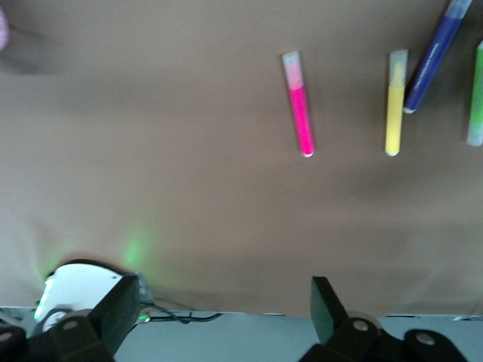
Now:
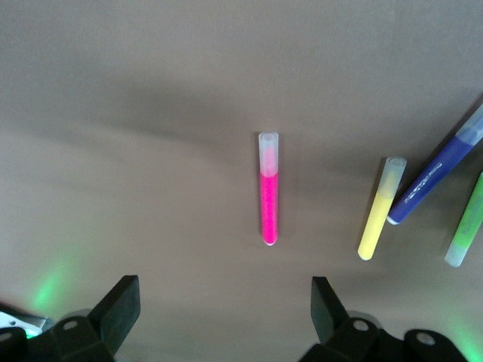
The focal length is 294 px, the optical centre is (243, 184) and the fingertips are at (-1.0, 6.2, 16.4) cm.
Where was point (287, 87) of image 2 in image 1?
[297, 10]
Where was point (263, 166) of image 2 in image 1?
[291, 82]
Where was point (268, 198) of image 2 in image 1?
[299, 110]
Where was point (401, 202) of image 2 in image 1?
[412, 90]
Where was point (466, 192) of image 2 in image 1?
[470, 66]
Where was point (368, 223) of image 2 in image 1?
[388, 118]
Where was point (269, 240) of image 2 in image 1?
[307, 151]
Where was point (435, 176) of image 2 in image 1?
[435, 57]
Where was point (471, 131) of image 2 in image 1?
[456, 7]
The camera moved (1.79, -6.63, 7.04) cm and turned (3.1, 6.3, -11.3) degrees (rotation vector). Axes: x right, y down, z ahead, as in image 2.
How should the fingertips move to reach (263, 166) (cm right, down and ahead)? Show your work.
Same point in image 1: (291, 82)
Lens distortion: small
Without the rotation = (291, 82) rotated by (-3.1, -6.3, 11.3) degrees = (275, 109)
Parallax in y = 109 - 166 = -57 px
Pixels from centre = 109 - 184 = -75 px
Depth = (focal length · move down - pixels from centre · move ahead) / parallax = (294 · (-6.63) - (-75) · 7.04) / (-57) = (-1949.22 - (-528)) / (-57) = -1421.22 / (-57) = 24.9 cm
Right of the camera = (x - centre x) · depth / focal length = (263 - 243) · 24.9 / 294 = 1.7 cm
Down from the camera = (y - centre y) · depth / focal length = (166 - 184) · 24.9 / 294 = -1.5 cm
Offset = (right, down, depth) - fingertips = (1.7, -1.5, 24.9) - (-1.0, 6.2, 16.4) = (2.7, -7.7, 8.5) cm
Is that point where the fingertips would close? no
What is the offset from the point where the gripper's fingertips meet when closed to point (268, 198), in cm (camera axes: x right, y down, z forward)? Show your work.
Same point in image 1: (299, 110)
Lens distortion: small
Without the rotation = (299, 110) rotated by (-3.1, -6.3, 11.3) degrees = (277, 137)
Parallax in y = 137 - 198 = -61 px
Pixels from centre = 137 - 184 = -47 px
Depth = (focal length · move down - pixels from centre · move ahead) / parallax = (294 · (-6.63) - (-47) · 7.04) / (-61) = (-1949.22 - (-330.88)) / (-61) = -1618.34 / (-61) = 26.5 cm
Right of the camera = (x - centre x) · depth / focal length = (268 - 243) · 26.5 / 294 = 2.3 cm
Down from the camera = (y - centre y) · depth / focal length = (198 - 184) · 26.5 / 294 = 1.3 cm
Offset = (right, down, depth) - fingertips = (2.3, 1.3, 26.5) - (-1.0, 6.2, 16.4) = (3.3, -4.9, 10.1) cm
Is that point where the fingertips would close? no
